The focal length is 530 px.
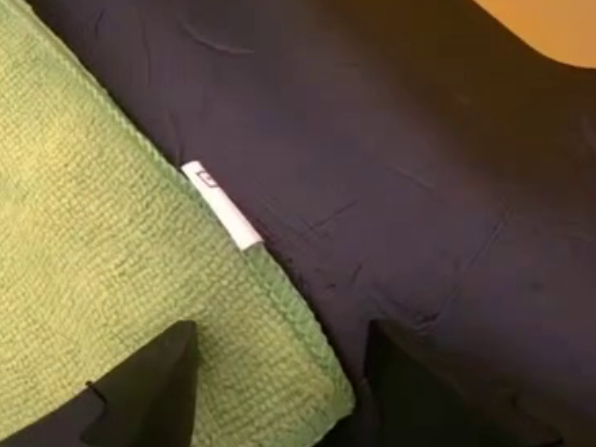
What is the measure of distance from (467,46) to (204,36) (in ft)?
0.213

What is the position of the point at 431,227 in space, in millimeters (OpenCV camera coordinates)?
(28, 1, 117)

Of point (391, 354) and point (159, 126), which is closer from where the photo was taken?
point (391, 354)

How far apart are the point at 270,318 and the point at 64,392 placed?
53 mm

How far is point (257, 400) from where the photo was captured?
0.361 feet

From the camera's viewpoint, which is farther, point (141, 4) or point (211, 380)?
point (141, 4)

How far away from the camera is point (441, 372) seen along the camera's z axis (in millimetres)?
79

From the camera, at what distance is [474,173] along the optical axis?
0.119 metres

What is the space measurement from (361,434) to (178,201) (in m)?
0.066

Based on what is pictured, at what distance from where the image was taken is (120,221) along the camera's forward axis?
0.126m

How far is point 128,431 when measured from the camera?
57mm

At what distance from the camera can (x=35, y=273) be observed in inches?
4.99

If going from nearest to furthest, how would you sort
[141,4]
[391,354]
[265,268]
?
[391,354]
[265,268]
[141,4]

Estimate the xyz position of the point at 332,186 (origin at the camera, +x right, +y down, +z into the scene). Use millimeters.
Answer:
(7, -8, 124)

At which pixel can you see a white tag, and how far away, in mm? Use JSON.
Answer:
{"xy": [221, 208], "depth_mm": 123}

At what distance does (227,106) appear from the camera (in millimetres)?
134

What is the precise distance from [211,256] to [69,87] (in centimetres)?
6.5

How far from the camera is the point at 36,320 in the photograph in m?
0.123
